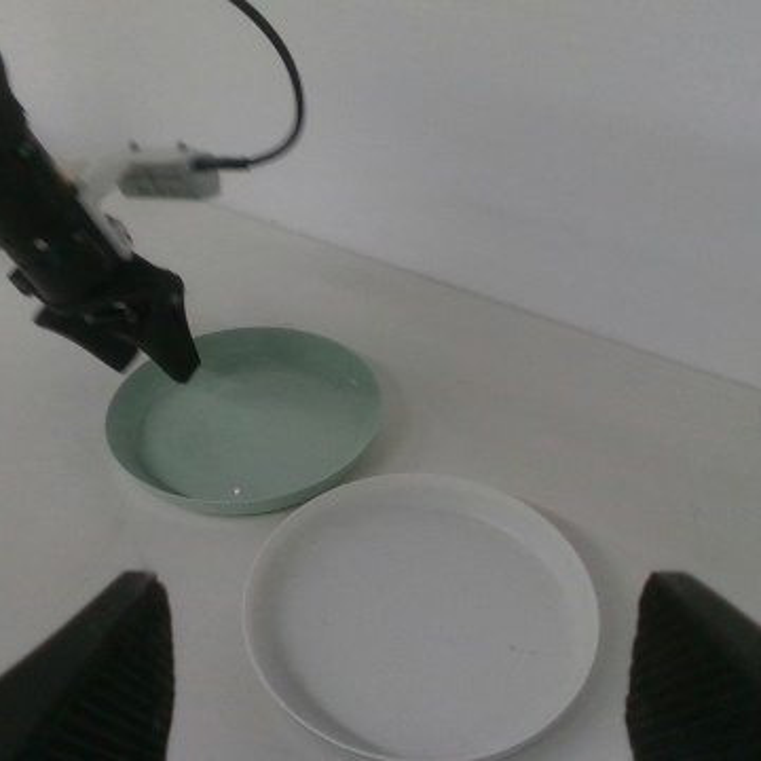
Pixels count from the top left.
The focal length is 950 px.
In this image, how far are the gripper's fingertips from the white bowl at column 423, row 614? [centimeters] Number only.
41.3
